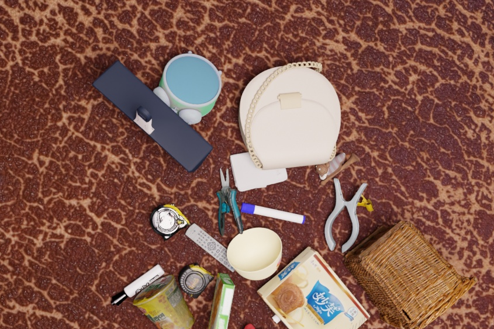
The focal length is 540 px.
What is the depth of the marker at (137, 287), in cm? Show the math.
Opposite edges: (111, 304), (162, 267)
Actual size across the line of sight ≈ 13.2 cm
Size in the image = √((162 − 111)² + (304 − 267)²) = 63 px
Depth = focal length × actual size / size in the image = 540 × 13.2 / 63 = 113.1 cm
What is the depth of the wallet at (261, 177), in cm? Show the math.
Opposite edges: (232, 172), (287, 173)
Actual size across the line of sight ≈ 12.0 cm
Size in the image = √((287 − 232)² + (173 − 172)²) = 55 px
Depth = focal length × actual size / size in the image = 540 × 12.0 / 55 = 117.8 cm
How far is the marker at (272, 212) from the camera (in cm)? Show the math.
Opposite edges: (240, 207), (305, 220)
Actual size across the line of sight ≈ 14.5 cm
Size in the image = √((305 − 240)² + (220 − 207)²) = 66 px
Depth = focal length × actual size / size in the image = 540 × 14.5 / 66 = 118.6 cm
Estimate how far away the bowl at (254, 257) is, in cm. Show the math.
Opposite edges: (226, 253), (282, 253)
Actual size across the line of sight ≈ 12.0 cm
Size in the image = 282 − 226 = 56 px
Depth = focal length × actual size / size in the image = 540 × 12.0 / 56 = 115.7 cm
